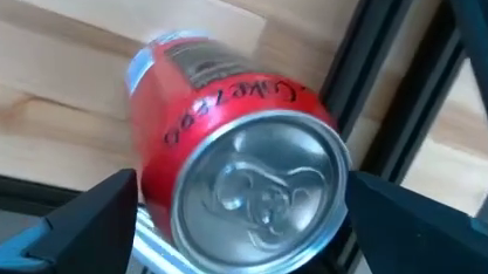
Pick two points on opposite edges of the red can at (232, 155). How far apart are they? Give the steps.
Real span ≈ 5.6 cm
Edge pixels: (140, 169), (342, 140)
Apparent span = √((342 − 140)² + (169 − 140)²) = 204 px
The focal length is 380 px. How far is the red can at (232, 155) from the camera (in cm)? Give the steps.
Distance from the camera = focal length × real span ÷ apparent span = 380 × 5.6 ÷ 204 = 10.4 cm
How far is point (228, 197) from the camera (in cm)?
10.3
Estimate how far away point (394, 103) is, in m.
0.236
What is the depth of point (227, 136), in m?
0.096
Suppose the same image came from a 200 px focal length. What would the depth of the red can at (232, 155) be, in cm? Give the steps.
Distance from the camera = focal length × real span ÷ apparent span = 200 × 5.6 ÷ 204 = 5.5 cm
